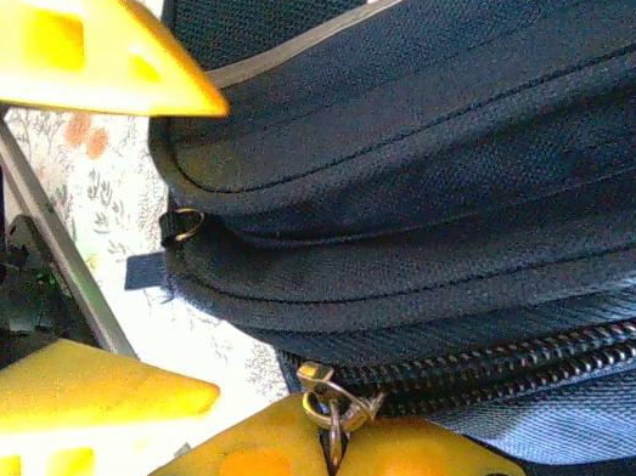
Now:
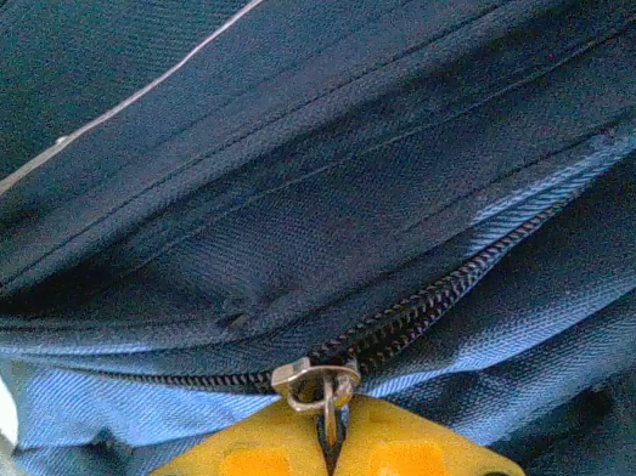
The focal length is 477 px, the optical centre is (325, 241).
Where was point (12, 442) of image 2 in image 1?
[133, 350]
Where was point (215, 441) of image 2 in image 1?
on the gripper
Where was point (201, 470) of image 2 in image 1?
on the gripper
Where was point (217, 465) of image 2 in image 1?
on the gripper
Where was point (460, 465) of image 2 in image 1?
on the gripper
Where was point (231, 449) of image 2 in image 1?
on the gripper
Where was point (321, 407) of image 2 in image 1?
on the gripper
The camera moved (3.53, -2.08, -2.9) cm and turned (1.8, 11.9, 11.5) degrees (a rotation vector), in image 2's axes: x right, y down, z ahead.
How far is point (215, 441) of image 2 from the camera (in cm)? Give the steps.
In image 1: it moves with the camera, so can't triangulate
Estimated depth: about 7.2 cm
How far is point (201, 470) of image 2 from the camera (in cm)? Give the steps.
In image 1: it moves with the camera, so can't triangulate
Estimated depth: about 6.4 cm
